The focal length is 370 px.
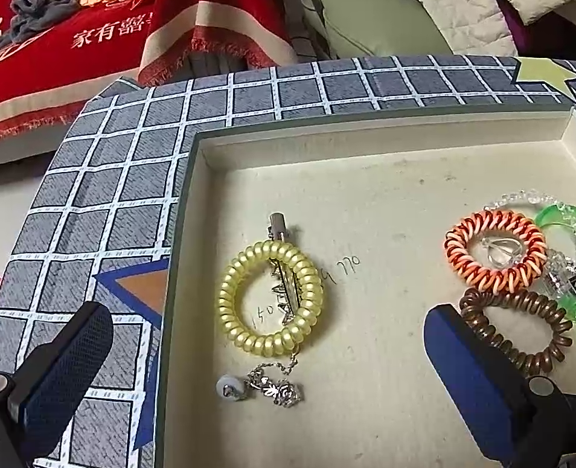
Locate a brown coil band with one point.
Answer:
[519, 332]

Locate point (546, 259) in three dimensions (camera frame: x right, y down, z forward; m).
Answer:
(0.124, 0.015, 0.147)

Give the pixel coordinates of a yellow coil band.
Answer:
[270,306]

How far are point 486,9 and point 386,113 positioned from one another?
0.433 m

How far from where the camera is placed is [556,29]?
1.513 feet

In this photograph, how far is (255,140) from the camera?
226 mm

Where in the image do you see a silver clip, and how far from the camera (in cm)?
(282, 262), 18.0 cm

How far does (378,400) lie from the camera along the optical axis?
14.7 centimetres

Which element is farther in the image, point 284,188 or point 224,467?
point 284,188

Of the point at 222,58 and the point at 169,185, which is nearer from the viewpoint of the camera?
the point at 169,185

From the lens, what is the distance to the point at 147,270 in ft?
0.657

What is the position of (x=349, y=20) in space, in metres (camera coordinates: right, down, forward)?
(0.110, -0.355, 0.549)

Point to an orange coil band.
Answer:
(495, 246)

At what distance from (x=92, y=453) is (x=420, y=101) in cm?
32.4

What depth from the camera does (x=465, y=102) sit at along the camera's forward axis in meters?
0.275

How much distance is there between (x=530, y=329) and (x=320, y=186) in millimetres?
148

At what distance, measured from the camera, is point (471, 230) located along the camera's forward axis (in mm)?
181

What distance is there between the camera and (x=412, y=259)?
0.189m

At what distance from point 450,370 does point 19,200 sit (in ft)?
4.388

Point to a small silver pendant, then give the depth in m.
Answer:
(268, 389), 0.153 m

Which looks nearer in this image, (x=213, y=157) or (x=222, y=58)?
(x=213, y=157)

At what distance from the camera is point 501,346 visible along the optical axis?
141 millimetres

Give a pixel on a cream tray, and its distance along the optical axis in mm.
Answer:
(383,147), 235 mm
